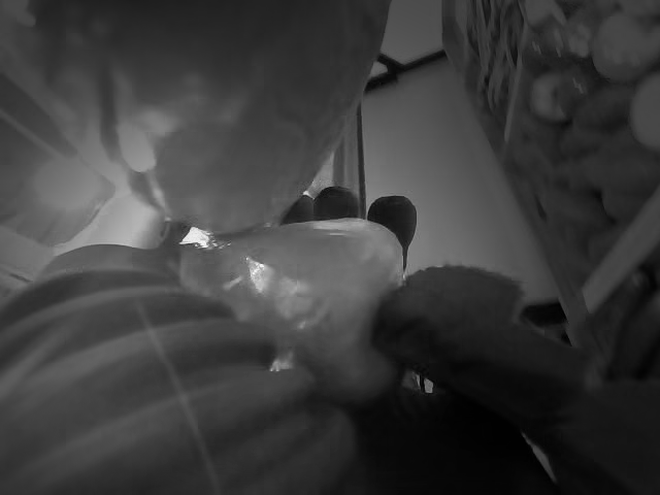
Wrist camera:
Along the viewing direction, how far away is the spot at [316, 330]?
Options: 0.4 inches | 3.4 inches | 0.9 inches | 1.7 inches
3.4 inches
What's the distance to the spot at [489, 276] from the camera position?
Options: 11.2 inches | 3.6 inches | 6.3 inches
3.6 inches
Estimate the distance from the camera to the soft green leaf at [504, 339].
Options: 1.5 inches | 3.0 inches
3.0 inches
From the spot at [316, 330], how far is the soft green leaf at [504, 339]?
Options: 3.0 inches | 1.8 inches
1.8 inches
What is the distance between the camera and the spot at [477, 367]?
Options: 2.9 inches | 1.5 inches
2.9 inches
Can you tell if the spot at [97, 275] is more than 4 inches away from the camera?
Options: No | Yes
No
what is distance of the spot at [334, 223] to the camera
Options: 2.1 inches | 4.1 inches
4.1 inches
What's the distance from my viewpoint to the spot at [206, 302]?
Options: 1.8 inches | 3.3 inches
3.3 inches
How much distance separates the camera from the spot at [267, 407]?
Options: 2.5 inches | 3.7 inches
2.5 inches
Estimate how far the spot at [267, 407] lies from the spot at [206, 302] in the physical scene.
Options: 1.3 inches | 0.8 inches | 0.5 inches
1.3 inches
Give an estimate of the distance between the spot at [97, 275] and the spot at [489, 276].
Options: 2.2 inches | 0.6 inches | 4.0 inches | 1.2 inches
4.0 inches
